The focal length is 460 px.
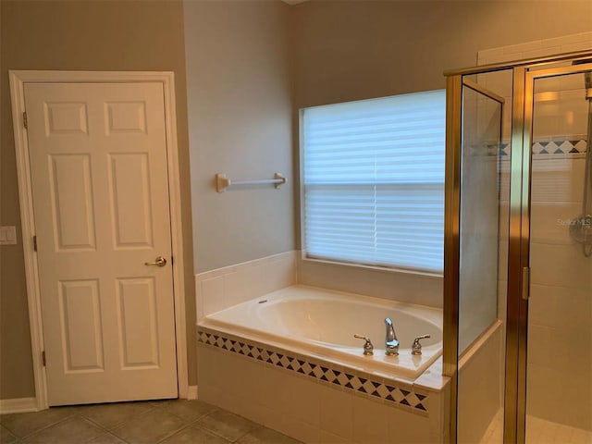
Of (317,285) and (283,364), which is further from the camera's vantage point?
(317,285)

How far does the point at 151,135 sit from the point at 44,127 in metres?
0.61

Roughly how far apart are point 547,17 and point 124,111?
2474 millimetres

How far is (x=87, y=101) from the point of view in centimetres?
277

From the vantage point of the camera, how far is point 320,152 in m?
3.64

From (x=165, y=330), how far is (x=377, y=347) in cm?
140

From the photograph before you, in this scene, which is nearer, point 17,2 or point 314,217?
point 17,2

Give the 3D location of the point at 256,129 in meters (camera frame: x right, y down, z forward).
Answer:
(-0.29, -0.68, 3.36)

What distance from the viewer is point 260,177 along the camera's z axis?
11.2ft

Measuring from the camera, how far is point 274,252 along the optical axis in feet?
11.8

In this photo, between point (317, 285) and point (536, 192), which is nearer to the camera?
point (536, 192)

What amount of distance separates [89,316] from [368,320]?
6.03ft

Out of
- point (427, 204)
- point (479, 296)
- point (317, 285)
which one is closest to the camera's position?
point (479, 296)

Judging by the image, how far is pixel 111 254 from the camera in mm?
2883

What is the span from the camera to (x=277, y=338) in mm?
2680

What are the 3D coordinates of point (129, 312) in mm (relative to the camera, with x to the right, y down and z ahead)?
(-1056, 574, 2934)

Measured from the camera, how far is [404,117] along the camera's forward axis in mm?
3158

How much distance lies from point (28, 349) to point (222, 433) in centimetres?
134

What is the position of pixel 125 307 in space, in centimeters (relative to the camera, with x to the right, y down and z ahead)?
(-108, 54, 293)

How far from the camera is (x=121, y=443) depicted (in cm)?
255

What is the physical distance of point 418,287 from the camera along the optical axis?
3.17 metres

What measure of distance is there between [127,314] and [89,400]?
0.61 m

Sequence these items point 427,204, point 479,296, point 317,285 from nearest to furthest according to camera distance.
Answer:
point 479,296 → point 427,204 → point 317,285
